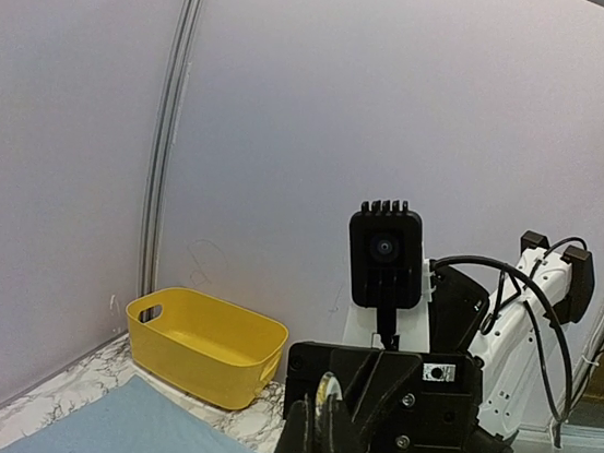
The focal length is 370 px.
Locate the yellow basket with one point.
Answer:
(205, 344)

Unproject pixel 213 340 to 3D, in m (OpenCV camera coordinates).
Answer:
(-0.206, 0.262, 0.811)

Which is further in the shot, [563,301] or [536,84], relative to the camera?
[536,84]

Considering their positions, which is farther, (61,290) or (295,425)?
(61,290)

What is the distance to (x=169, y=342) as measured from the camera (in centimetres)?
60.6

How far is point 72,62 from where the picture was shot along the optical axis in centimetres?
49.6

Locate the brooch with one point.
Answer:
(327, 389)

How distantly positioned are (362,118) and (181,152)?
1.325 ft

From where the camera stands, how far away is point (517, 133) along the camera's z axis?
58.6 centimetres

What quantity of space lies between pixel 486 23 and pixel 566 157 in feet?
0.977

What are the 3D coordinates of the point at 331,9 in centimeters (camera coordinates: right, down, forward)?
(5.6, -43.6, 65.1)

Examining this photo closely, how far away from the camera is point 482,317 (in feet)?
0.787

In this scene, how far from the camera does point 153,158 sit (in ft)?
2.560

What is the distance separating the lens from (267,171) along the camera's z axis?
0.737 metres

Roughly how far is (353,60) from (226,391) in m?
0.654

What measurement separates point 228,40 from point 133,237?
0.484 meters

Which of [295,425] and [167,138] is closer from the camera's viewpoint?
[295,425]

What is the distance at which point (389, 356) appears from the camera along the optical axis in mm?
161

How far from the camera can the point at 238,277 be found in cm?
79.0
